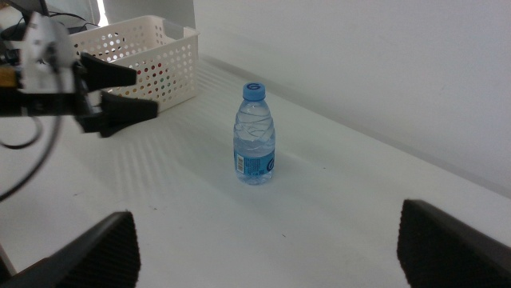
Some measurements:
Operator: how far do I still have to push forward to be even with the bottle
In metres, please. Answer in JSON.
Robot: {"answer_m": 0.399}
Operator: how far in front of the tool tip is the blue cap, along the approach
In metres, please. Answer in JSON.
Robot: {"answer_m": 0.393}
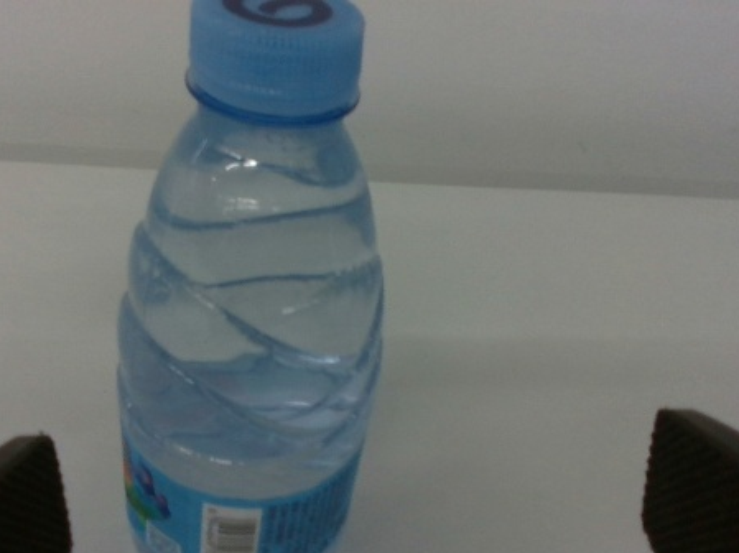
Operator: how far do I still have to push forward to be even with the bottle
In metres, please. Answer in JSON.
Robot: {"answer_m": 0.040}
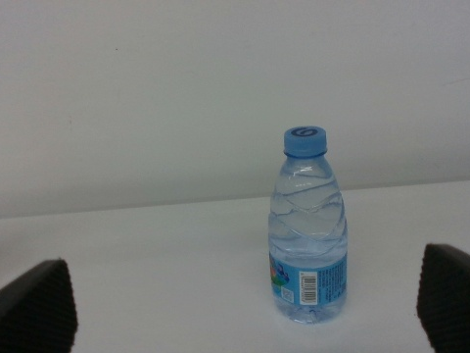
Operator: how far do I still have to push forward to be even with the bottle located at (307, 236)
In metres, please. Answer in JSON.
Robot: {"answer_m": 0.197}
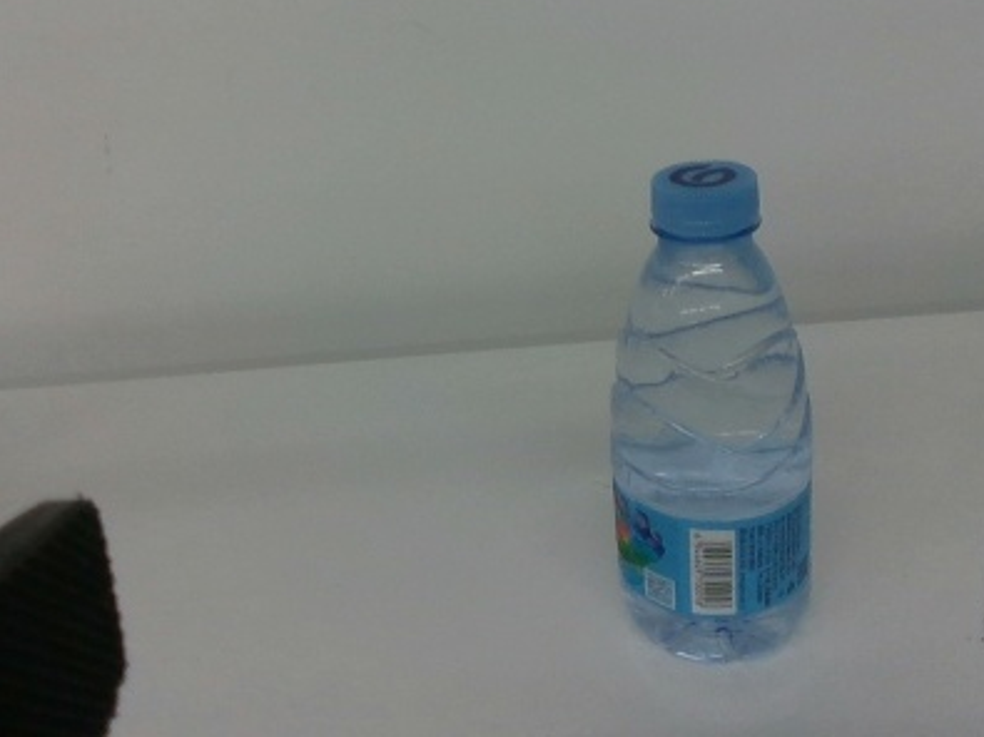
Operator: how far do I still have to push forward to be even with the blue cap
In metres, please. Answer in JSON.
Robot: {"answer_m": 0.204}
